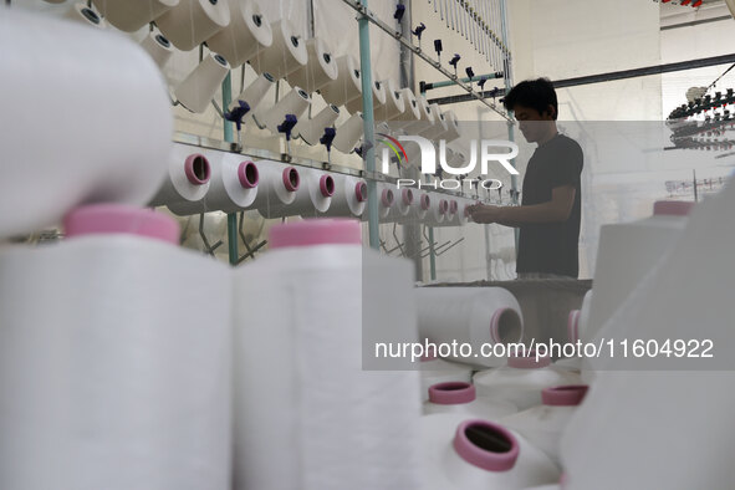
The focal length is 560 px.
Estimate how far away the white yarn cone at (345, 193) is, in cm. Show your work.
Edges: (351, 176), (343, 217)
Physical size ~ 14.9 cm
Apparent size = sqrt((351 - 343)**2 + (217 - 176)**2) = 42 px
Depth = focal length * physical size / apparent size = 560 * 14.9 / 42 = 198.7 cm
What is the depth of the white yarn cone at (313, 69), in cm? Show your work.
Edges: (318, 38), (291, 86)
Physical size ~ 19.8 cm
Apparent size = sqrt((318 - 291)**2 + (86 - 38)**2) = 55 px
Depth = focal length * physical size / apparent size = 560 * 19.8 / 55 = 201.6 cm
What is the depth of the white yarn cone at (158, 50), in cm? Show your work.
Edges: (147, 34), (168, 60)
Physical size ~ 8.8 cm
Apparent size = sqrt((168 - 147)**2 + (60 - 34)**2) = 33 px
Depth = focal length * physical size / apparent size = 560 * 8.8 / 33 = 149.3 cm
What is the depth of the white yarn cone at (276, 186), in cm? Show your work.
Edges: (274, 161), (274, 218)
Physical size ~ 16.5 cm
Apparent size = 218 - 161 = 57 px
Depth = focal length * physical size / apparent size = 560 * 16.5 / 57 = 162.1 cm
